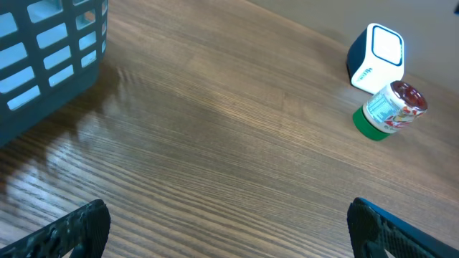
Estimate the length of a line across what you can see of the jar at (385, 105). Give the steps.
True size: about 6.6 cm
Edge pixels: (376, 93), (401, 127)
Size in pixels = sqrt((401 - 376)^2 + (127 - 93)^2) = 42 px
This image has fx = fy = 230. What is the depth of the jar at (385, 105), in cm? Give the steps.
Depth = focal length * true size / size in pixels = 230 * 6.6 / 42 = 36.1 cm
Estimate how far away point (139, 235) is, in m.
0.205
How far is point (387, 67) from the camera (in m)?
0.442
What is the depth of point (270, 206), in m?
0.262
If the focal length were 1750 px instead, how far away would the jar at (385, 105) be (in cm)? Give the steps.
Depth = focal length * true size / size in pixels = 1750 * 6.6 / 42 = 275.0 cm
